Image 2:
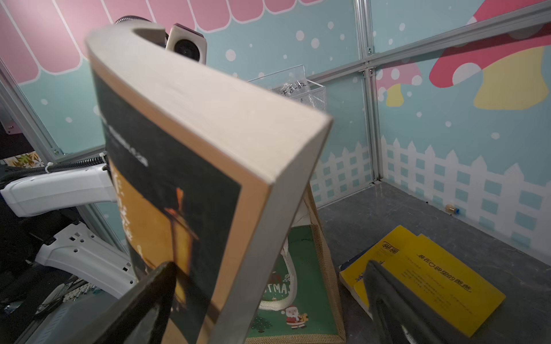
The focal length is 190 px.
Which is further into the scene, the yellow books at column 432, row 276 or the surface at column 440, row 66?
surface at column 440, row 66
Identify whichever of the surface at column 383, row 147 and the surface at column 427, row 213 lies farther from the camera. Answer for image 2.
surface at column 383, row 147
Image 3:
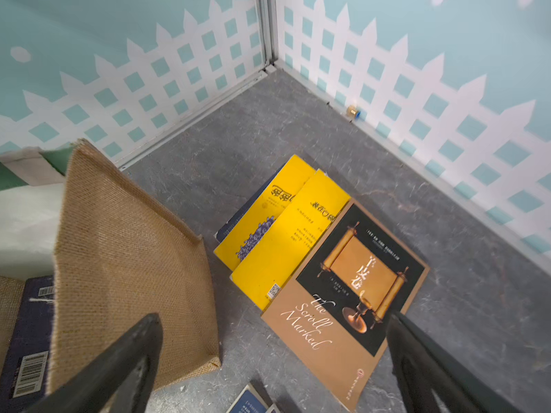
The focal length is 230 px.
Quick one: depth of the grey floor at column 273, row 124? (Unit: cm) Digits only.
49.4
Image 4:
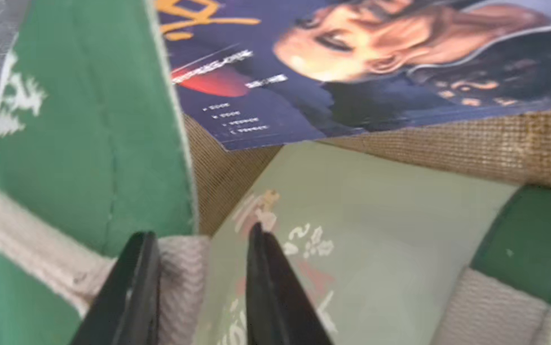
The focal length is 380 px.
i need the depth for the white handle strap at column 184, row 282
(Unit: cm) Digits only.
8.5
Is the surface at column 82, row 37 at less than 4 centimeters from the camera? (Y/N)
N
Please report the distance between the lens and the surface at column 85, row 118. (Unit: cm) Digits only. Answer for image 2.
55.4
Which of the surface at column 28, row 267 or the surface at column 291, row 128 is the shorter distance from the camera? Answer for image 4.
surface at column 28, row 267
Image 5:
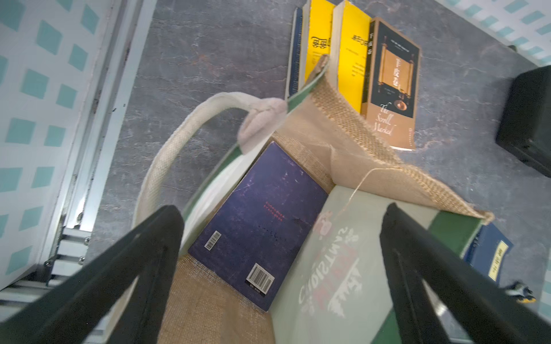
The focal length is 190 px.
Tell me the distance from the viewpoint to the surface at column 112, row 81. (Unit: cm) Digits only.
30.8
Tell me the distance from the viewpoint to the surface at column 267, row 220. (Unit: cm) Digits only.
31.3
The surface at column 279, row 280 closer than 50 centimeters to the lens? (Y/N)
Y
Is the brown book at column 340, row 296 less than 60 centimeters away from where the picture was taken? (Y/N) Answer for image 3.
Y
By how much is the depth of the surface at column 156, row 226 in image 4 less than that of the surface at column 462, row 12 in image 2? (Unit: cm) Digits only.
31.6
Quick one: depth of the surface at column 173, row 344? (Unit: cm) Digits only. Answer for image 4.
8.6
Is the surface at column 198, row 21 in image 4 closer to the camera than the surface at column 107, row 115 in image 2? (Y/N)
N
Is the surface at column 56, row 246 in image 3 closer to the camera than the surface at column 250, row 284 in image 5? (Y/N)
Y
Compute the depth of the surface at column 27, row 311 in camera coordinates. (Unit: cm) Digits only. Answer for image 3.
30.5
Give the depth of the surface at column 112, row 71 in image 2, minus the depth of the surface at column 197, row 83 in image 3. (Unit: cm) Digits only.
-48.5
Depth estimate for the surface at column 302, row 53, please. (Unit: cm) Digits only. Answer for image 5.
33.2
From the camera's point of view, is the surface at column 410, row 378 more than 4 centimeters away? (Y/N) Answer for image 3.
Y
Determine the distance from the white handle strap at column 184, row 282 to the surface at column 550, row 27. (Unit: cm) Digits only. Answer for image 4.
9.1
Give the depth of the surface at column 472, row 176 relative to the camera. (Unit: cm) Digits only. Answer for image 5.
44.9
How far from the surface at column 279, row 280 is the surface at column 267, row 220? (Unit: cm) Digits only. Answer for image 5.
9.0
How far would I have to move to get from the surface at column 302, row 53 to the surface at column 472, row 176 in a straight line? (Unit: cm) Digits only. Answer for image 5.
47.7
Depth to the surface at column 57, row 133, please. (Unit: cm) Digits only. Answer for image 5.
26.7
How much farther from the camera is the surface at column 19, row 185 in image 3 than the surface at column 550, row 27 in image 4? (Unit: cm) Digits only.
11.3
